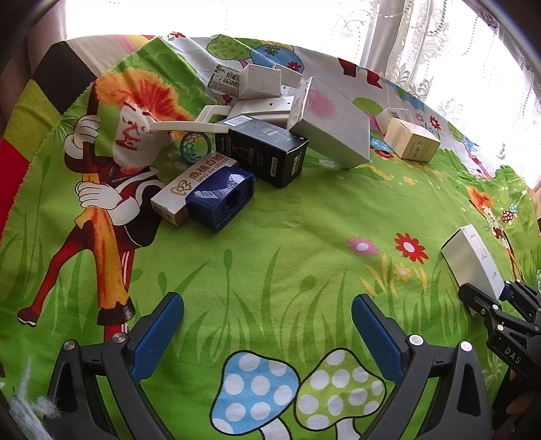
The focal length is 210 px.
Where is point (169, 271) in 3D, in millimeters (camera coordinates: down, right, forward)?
(25, -65, 127)

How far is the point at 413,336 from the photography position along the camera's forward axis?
0.214 feet

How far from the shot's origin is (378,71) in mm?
303

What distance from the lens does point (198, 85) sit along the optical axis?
0.20 metres

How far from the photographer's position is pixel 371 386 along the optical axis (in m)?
0.09

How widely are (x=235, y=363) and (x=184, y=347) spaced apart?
3.1 cm

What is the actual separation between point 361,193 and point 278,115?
0.395 feet

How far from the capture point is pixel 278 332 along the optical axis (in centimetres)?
11.1

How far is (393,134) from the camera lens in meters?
0.27

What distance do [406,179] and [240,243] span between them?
23.8cm

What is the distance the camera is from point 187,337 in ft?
0.34

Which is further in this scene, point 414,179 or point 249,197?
point 414,179

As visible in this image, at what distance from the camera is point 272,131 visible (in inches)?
6.80

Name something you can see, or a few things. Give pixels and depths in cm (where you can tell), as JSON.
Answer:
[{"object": "pink blotch", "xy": [322, 104], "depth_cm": 16.8}, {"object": "black carton", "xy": [266, 152], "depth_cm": 16.6}, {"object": "small teal ring", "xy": [196, 145]}]

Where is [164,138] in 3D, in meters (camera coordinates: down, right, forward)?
(-0.091, -0.099, 0.168)

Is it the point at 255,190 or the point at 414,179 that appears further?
the point at 414,179

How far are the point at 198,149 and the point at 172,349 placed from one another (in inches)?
7.34

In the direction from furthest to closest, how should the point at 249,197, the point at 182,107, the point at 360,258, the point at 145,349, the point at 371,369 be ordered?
the point at 182,107 → the point at 249,197 → the point at 360,258 → the point at 371,369 → the point at 145,349
